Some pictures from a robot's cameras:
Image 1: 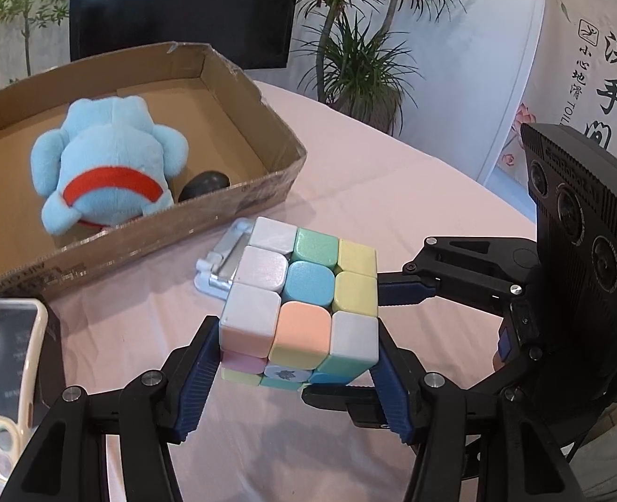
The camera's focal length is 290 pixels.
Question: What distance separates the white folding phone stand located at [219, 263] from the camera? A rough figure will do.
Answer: 0.26 metres.

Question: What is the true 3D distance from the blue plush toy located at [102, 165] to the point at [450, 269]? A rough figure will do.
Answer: 0.28 metres.

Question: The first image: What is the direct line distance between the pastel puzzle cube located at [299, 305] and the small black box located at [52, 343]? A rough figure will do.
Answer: 0.21 metres.

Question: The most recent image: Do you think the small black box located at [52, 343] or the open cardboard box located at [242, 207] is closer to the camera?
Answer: The small black box.

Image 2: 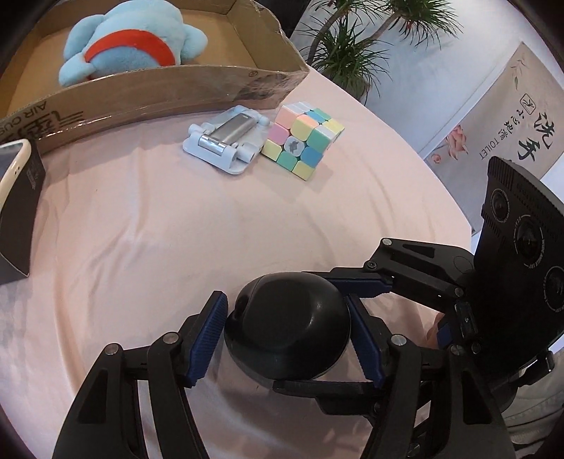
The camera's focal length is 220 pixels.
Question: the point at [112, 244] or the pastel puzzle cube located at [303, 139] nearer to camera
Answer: The point at [112, 244].

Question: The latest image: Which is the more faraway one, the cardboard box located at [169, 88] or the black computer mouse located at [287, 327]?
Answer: The cardboard box.

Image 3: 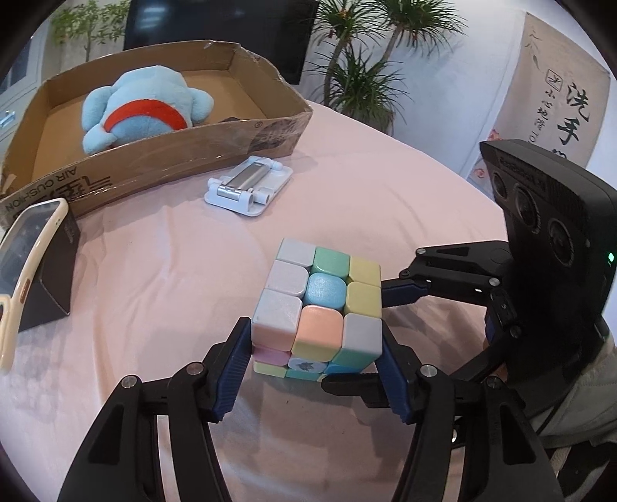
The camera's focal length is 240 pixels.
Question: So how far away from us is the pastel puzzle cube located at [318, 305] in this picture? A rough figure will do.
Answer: 0.10 metres.

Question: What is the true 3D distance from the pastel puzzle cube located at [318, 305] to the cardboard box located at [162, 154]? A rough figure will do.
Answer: 0.21 metres.

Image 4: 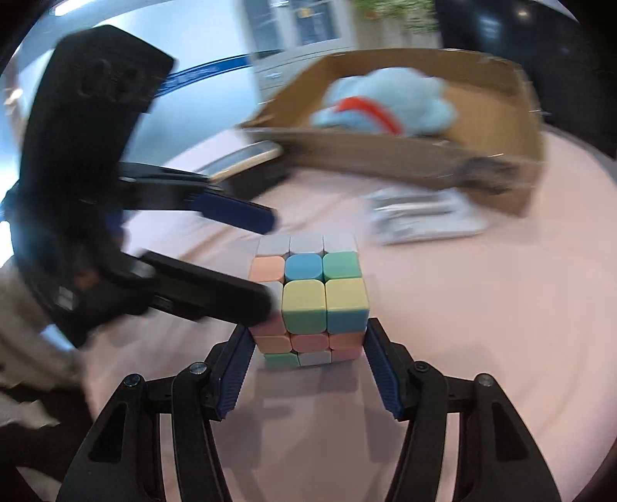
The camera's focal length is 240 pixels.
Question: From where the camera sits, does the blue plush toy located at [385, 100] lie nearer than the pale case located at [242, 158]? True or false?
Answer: True.

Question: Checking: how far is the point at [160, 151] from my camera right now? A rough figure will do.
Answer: 1.15 metres.

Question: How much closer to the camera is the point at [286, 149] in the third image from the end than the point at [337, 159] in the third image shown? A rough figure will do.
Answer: 0.17 metres.

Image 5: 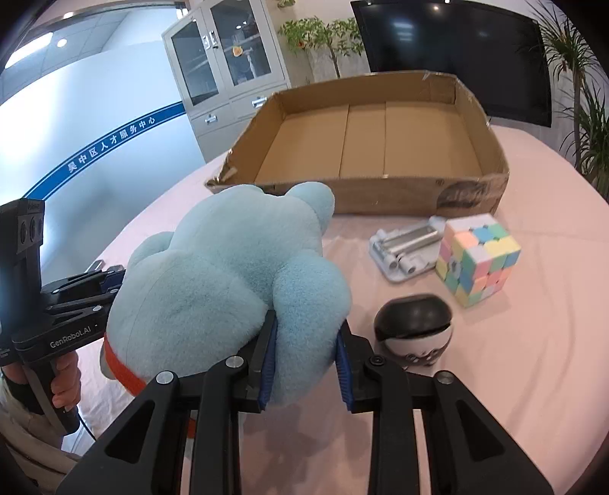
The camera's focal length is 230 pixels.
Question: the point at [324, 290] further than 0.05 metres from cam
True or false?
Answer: True.

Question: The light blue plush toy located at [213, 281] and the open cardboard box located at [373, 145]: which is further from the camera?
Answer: The open cardboard box.

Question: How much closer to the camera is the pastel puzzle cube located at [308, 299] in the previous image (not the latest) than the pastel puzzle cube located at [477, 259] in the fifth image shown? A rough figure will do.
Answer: 0.04 metres.

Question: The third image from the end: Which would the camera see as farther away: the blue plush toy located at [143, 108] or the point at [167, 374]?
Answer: The blue plush toy located at [143, 108].

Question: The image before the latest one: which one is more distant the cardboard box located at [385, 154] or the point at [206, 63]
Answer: The point at [206, 63].

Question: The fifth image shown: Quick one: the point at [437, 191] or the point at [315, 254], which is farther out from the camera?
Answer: The point at [437, 191].

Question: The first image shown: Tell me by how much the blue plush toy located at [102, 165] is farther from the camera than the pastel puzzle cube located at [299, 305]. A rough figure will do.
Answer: 0.10 metres.

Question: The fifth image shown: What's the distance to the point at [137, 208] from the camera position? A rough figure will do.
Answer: 1.18 metres.

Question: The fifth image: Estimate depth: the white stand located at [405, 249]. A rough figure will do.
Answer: 0.22 metres.

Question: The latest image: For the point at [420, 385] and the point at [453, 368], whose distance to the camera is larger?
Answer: The point at [453, 368].

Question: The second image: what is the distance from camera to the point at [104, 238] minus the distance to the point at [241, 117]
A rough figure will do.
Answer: -0.09 metres.

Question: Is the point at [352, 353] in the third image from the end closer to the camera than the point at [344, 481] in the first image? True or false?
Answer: True.

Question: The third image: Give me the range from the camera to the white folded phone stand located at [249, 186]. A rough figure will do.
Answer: 0.22 metres.

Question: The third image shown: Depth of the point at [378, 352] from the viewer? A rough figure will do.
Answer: 0.09 metres.

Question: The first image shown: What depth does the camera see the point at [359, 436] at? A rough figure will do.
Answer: 0.18 metres.

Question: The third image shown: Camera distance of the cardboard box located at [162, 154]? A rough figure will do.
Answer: 0.18 metres.

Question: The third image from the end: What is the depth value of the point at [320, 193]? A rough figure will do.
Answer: 0.27 metres.

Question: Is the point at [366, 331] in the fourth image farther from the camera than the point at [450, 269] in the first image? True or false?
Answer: False.

